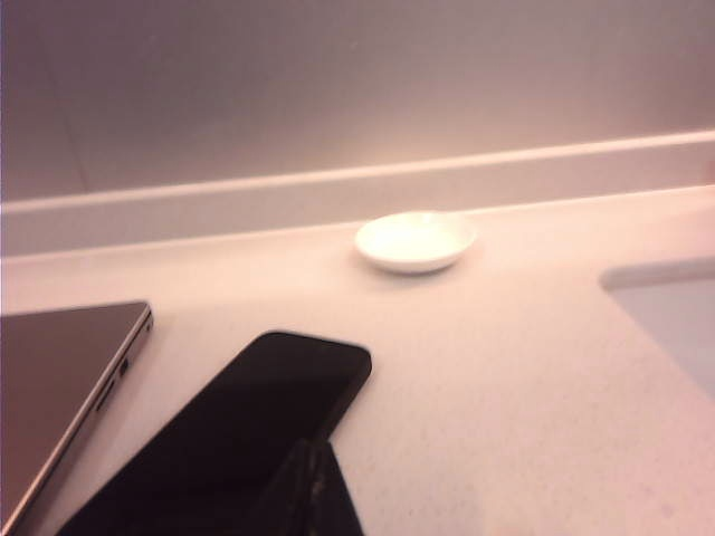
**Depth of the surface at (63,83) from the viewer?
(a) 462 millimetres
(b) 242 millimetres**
a

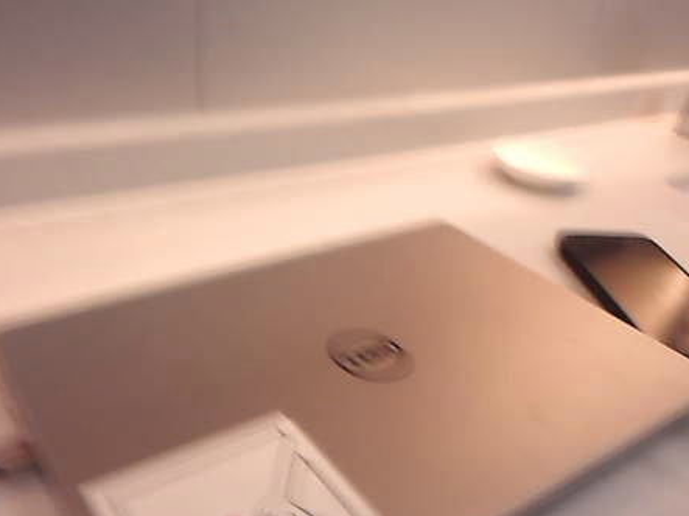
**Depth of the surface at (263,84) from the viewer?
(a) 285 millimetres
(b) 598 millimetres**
b

